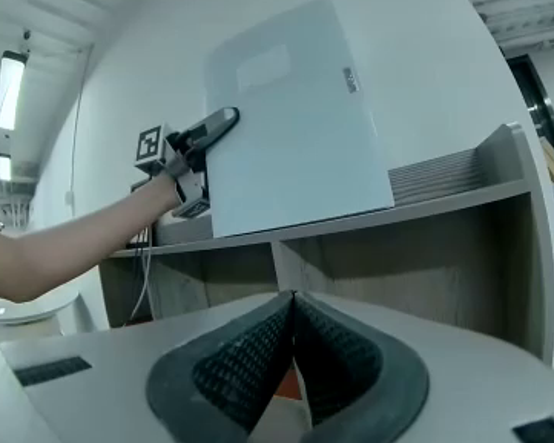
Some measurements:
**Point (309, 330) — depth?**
4.0 inches

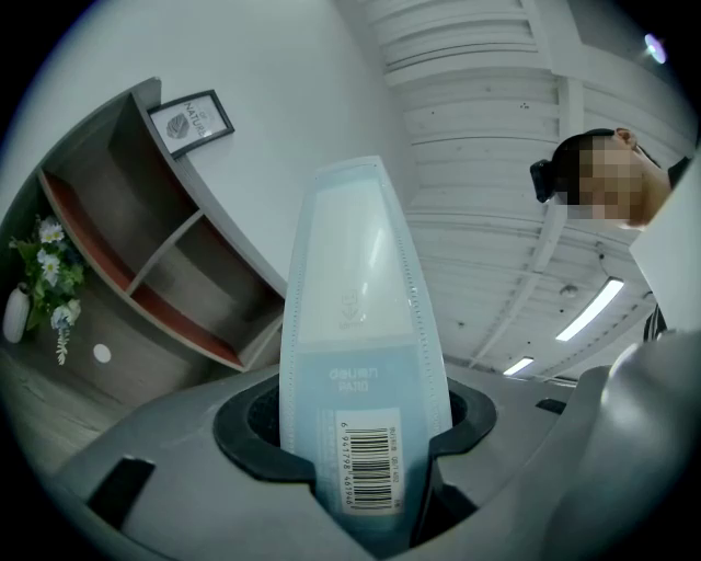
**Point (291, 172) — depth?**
18.9 inches

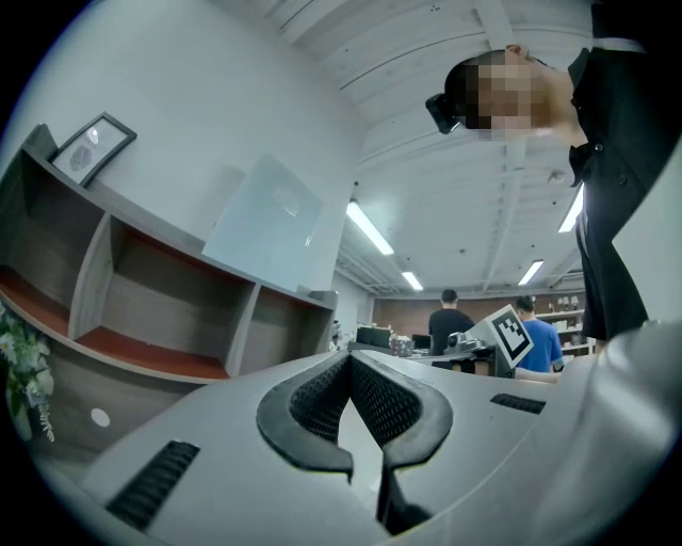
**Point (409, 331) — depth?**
158.1 inches

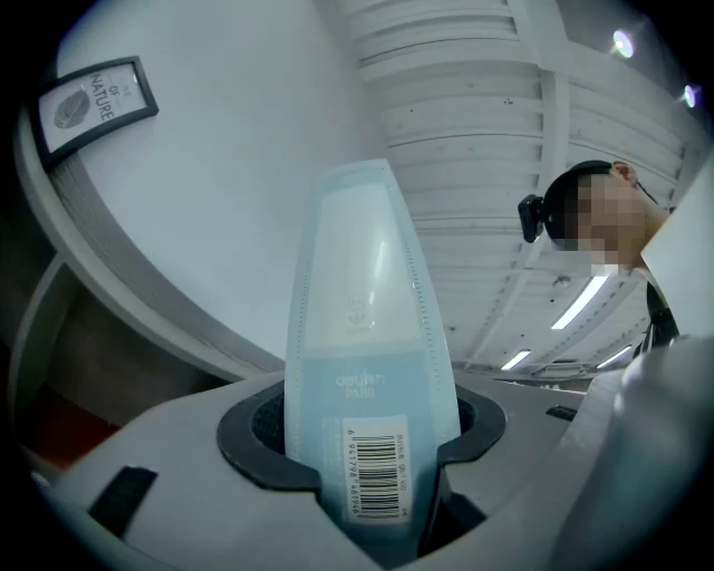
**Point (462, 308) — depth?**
93.4 inches

